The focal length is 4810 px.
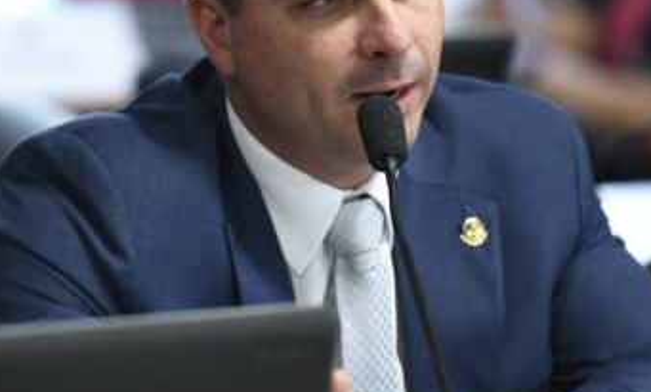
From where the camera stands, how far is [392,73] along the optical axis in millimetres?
4176

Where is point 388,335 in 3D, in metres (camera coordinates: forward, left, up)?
(4.33, -0.06, -0.13)

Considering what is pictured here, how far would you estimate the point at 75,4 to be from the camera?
10178 mm

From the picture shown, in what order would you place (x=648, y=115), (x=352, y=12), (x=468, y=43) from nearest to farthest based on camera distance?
(x=352, y=12), (x=468, y=43), (x=648, y=115)

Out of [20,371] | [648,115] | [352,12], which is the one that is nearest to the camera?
[20,371]

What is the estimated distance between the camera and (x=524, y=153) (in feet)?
15.2

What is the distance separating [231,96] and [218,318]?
1723mm

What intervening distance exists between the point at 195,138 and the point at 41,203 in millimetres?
249

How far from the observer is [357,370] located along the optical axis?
4284mm

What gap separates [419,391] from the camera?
431 cm

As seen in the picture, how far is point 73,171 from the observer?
425 centimetres

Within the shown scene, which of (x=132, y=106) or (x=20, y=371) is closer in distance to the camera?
(x=20, y=371)

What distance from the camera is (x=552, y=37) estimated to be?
11.8m

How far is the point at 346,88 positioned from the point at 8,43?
17.4 ft

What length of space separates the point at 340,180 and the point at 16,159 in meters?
0.30

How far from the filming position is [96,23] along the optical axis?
32.0 feet

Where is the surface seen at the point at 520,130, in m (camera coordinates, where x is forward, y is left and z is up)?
(4.68, -0.19, 0.06)

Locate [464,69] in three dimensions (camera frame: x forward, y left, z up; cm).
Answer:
(672, -19, 18)

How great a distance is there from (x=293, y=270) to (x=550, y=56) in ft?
24.0

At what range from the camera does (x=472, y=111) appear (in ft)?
15.3

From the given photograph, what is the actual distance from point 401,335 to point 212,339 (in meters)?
1.60

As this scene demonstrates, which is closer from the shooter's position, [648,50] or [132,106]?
[132,106]
